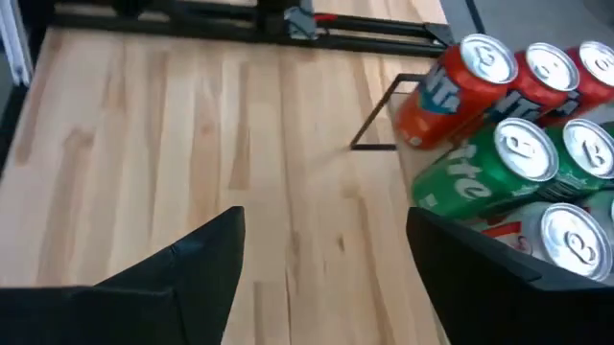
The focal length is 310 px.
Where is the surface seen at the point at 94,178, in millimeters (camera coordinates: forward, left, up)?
(421, 288, -12)

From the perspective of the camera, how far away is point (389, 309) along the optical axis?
16.99 inches

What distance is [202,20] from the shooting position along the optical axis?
1.731 feet

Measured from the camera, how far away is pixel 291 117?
521 millimetres

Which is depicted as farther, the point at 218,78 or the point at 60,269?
the point at 218,78

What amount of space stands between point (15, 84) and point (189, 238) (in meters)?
0.557

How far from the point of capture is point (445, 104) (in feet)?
0.945

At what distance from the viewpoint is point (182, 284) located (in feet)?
0.203

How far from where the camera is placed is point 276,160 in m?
0.485

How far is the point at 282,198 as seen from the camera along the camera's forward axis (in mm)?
463

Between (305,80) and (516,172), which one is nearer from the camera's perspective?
(516,172)

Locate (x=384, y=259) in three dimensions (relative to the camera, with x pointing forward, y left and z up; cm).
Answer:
(45.7, -11.7, -13.1)

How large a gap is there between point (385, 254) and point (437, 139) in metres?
0.204

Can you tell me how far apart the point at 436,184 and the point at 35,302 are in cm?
30.3

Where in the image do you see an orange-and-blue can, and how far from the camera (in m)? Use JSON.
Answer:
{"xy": [451, 91], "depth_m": 0.275}

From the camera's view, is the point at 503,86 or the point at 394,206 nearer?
the point at 503,86

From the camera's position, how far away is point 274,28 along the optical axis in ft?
1.814

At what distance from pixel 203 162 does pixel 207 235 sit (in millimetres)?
402
